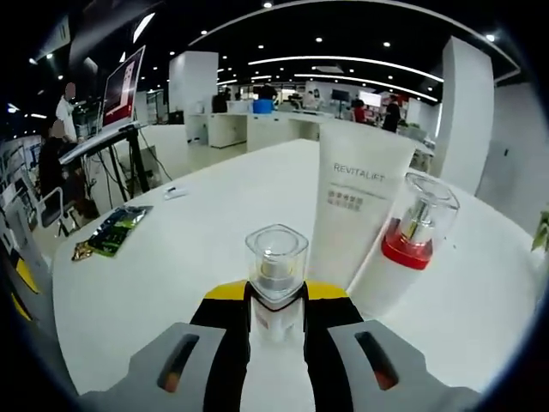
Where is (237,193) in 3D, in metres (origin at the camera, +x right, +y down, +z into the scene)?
(-0.086, -0.020, 0.394)

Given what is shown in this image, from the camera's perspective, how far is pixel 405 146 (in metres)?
0.079

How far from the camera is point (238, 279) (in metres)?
0.207

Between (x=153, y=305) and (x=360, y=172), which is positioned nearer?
(x=360, y=172)

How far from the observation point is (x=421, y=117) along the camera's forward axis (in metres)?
3.840

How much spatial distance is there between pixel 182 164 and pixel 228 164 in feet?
5.149

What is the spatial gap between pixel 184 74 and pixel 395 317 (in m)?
4.806

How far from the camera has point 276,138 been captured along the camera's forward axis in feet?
8.567

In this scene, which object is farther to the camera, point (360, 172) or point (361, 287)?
point (361, 287)

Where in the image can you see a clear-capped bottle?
[276, 275]

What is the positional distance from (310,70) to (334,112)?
1686mm

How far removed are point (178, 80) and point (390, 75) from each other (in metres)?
6.123

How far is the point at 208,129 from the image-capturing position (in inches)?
130.61

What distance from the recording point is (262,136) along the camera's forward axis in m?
2.707

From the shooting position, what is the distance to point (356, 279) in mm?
123

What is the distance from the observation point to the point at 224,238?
0.270 meters

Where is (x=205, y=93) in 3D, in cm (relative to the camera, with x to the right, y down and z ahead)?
(-173.5, -268.8, 362.5)

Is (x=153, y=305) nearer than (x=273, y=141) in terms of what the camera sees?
Yes
